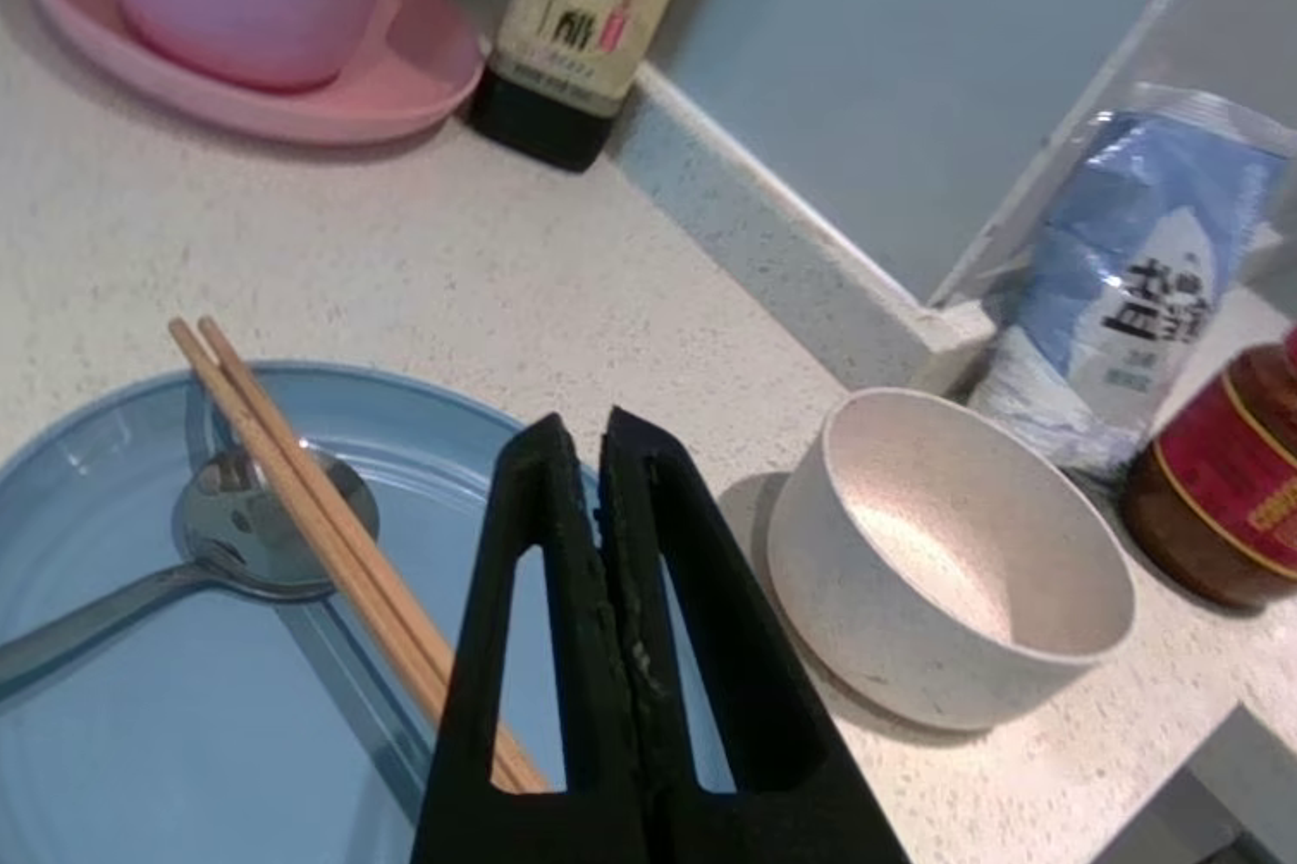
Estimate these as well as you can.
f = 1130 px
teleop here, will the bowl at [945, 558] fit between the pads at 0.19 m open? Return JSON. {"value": true}
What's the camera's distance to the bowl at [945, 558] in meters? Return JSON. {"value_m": 0.403}
